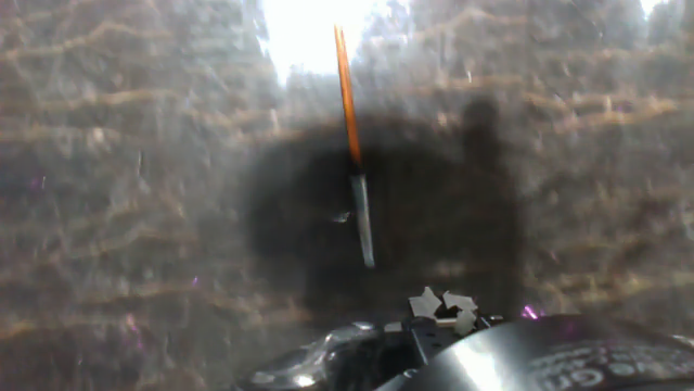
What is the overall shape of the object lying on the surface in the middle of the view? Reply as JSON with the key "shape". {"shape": "long and thin"}
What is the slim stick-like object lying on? On a shiny, streaked surface
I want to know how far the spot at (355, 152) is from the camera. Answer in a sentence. The spot at (355, 152) sits 379 mm from the camera.
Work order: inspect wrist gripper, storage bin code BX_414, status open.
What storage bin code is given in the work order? The storage bin code is BX_414.
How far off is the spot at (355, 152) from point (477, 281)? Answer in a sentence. The straight-line distance between point (477, 281) and the spot at (355, 152) is 152 mm.
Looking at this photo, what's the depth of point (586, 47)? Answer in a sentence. From where the picture was taken, point (586, 47) is about 372 mm away.
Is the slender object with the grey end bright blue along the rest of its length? No, the rest of it is orange-brown, not blue.
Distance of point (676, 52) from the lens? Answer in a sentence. Along the camera's viewing axis, point (676, 52) is 378 mm out.
